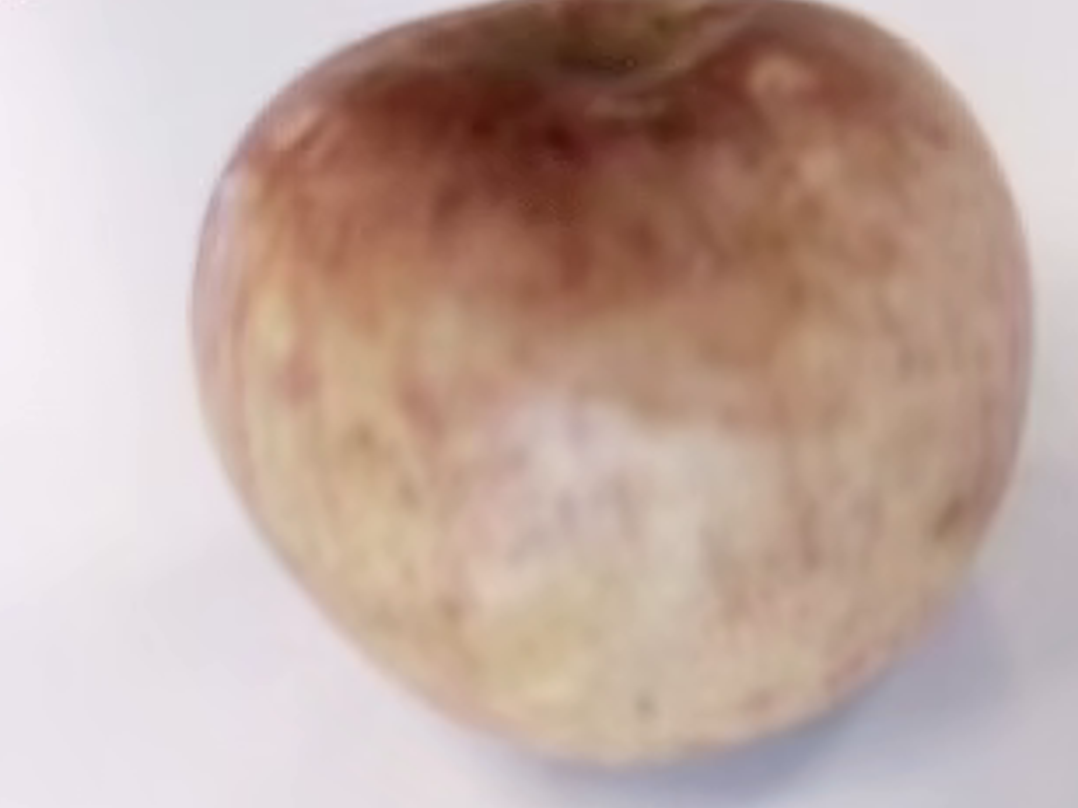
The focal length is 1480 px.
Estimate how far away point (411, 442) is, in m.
0.101
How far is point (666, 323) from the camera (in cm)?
9.8
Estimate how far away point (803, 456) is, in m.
0.099
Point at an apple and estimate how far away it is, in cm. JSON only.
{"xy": [610, 362], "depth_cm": 9.8}
